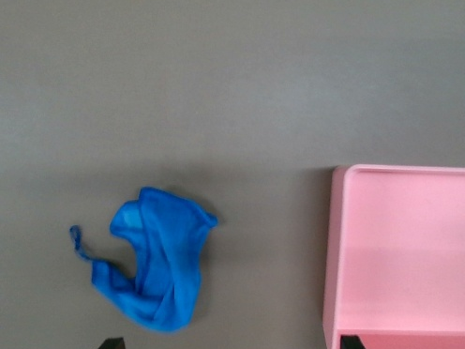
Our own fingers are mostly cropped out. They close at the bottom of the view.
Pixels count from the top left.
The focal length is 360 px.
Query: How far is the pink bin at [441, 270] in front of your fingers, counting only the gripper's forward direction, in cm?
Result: 29.8 cm.
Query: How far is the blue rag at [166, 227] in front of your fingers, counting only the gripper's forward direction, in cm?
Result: 27.7 cm.
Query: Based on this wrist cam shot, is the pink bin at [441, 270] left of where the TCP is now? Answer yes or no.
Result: no
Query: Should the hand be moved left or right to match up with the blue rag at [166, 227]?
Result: left
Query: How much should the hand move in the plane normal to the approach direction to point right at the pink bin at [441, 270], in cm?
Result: Right 25.2 cm, down 5.3 cm.
